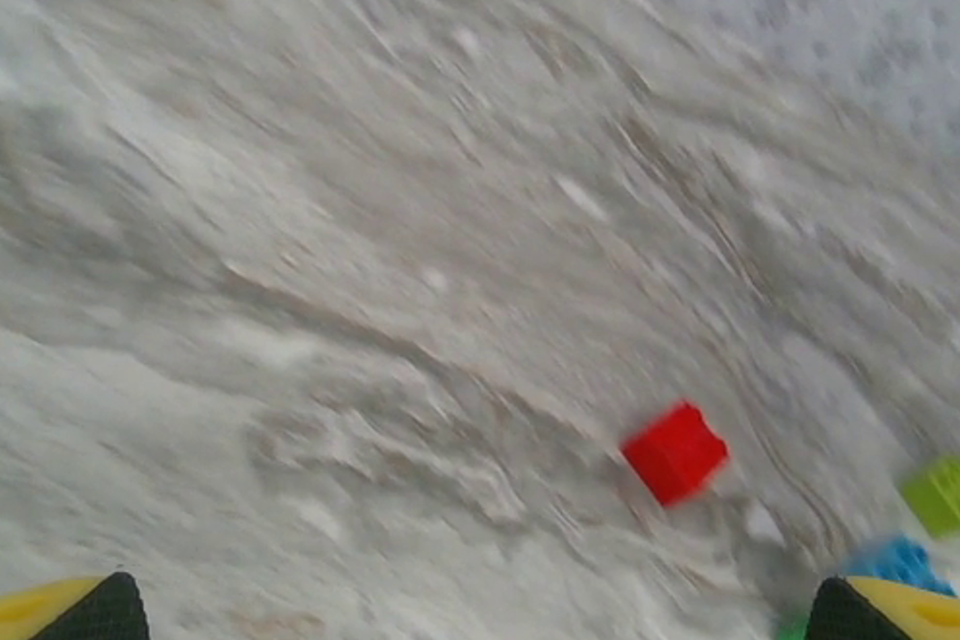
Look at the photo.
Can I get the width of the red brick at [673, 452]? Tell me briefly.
In reality, the red brick at [673, 452] is 3.7 cm wide.

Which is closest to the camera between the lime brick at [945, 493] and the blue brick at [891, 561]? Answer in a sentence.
For the lime brick at [945, 493] versus the blue brick at [891, 561], closer to the camera is the blue brick.

